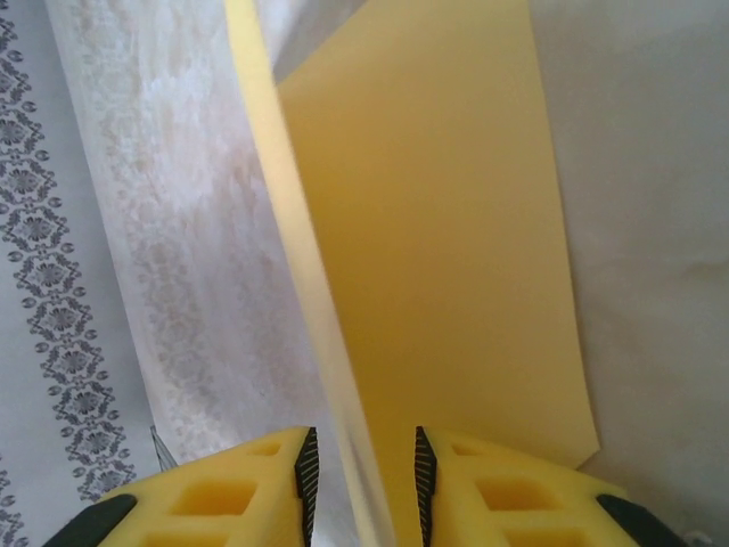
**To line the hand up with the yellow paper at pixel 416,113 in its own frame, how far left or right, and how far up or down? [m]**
0.010 to the right, then 0.063 up

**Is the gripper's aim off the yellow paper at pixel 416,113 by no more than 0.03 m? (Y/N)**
N

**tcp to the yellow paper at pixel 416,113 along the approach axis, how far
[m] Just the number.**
0.026

